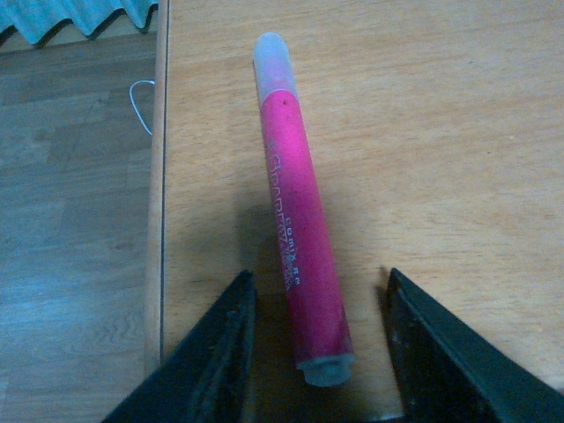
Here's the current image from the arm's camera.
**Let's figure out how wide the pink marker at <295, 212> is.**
1.5 centimeters

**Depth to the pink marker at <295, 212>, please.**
10.7 centimeters

